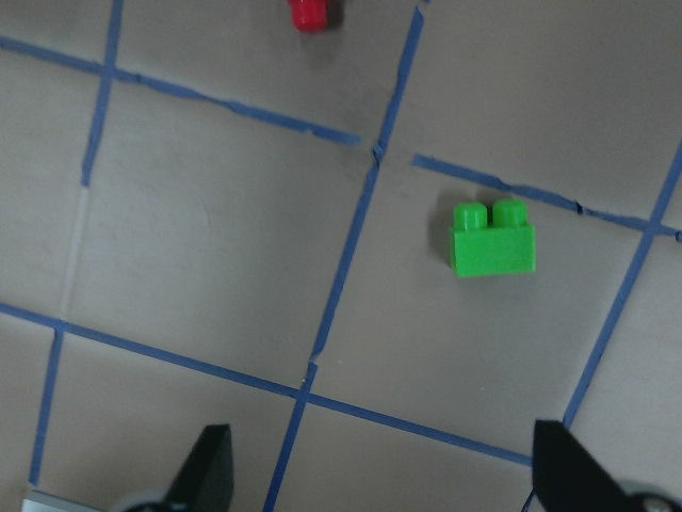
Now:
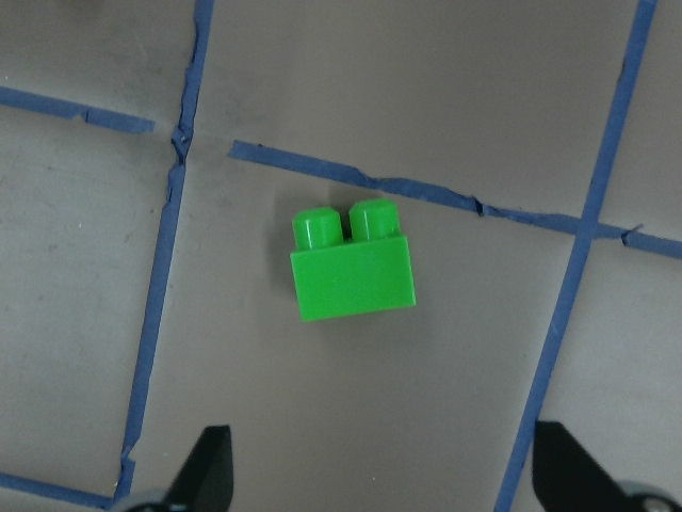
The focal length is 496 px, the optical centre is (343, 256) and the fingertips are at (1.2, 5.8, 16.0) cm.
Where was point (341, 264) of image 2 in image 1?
[488, 241]
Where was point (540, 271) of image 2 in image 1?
[616, 255]
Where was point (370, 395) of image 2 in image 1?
[488, 330]
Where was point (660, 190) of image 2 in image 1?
out of view
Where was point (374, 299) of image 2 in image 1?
[508, 265]
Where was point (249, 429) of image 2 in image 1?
[401, 348]
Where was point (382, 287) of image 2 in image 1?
[514, 258]
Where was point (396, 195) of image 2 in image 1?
[522, 197]
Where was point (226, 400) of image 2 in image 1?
[387, 327]
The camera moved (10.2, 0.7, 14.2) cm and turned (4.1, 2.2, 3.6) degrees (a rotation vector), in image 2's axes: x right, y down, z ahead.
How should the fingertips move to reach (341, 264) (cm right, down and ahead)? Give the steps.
In image 1: (488, 241)
Lens distortion: small
Without the rotation = (488, 241) rotated by (-4.1, -2.2, -3.6) degrees = (467, 268)
Shift in x = 467 − 341 = 126 px
Pixels from centre = 467 − 343 = 124 px
Depth = (focal length × move right − pixels from centre × move ahead) / shift = (496 × 10.2 − 124 × 14.2) / 126 = (5059.2 − 1760.8) / 126 = 3298.4 / 126 = 26.2 cm
Right of the camera = (x − centre x) × depth / focal length = (341 − 343) × 26.2 / 496 = -0.1 cm
Down from the camera = (y − centre y) × depth / focal length = (264 − 256) × 26.2 / 496 = 0.4 cm
From the fingertips = (right, down, depth) − fingertips = (-0.1, 0.4, 26.2) − (1.2, 5.8, 16.0) = (-1.3, -5.4, 10.2) cm
Is that point where the fingertips would close? no
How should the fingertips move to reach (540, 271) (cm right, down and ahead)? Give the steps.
In image 1: (616, 255)
Lens distortion: small
Without the rotation = (616, 255) rotated by (-4.1, -2.2, -3.6) degrees = (593, 274)
Shift in x = 593 − 540 = 53 px
Pixels from centre = 593 − 343 = 250 px
Depth = (focal length × move right − pixels from centre × move ahead) / shift = (496 × 10.2 − 250 × 14.2) / 53 = (5059.2 − 3550) / 53 = 1509.2 / 53 = 28.5 cm
Right of the camera = (x − centre x) × depth / focal length = (540 − 343) × 28.5 / 496 = 11.3 cm
Down from the camera = (y − centre y) × depth / focal length = (271 − 256) × 28.5 / 496 = 0.9 cm
From the fingertips = (right, down, depth) − fingertips = (11.3, 0.9, 28.5) − (1.2, 5.8, 16.0) = (10.1, -4.9, 12.5) cm
Is that point where the fingertips would close? no
